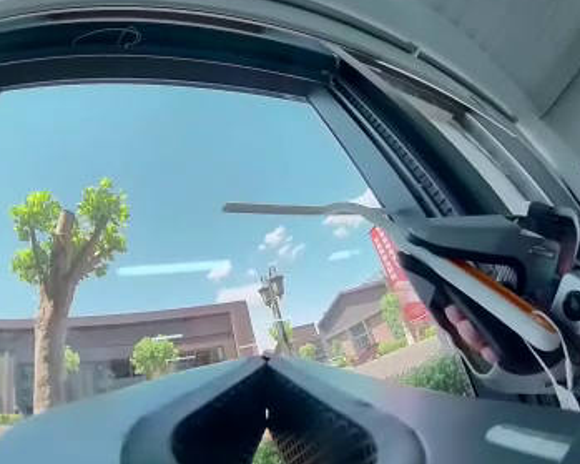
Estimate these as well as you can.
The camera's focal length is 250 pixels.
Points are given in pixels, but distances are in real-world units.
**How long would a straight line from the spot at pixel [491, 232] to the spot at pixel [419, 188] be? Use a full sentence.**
Measured point to point, the spot at pixel [491, 232] and the spot at pixel [419, 188] are 7.6 inches apart.

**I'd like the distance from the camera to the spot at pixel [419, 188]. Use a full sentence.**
In this image, the depth of the spot at pixel [419, 188] is roughly 12.3 inches.

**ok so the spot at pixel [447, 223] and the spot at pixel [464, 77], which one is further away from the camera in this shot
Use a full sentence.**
Looking at the spot at pixel [447, 223] and the spot at pixel [464, 77], the one further back is the spot at pixel [464, 77].

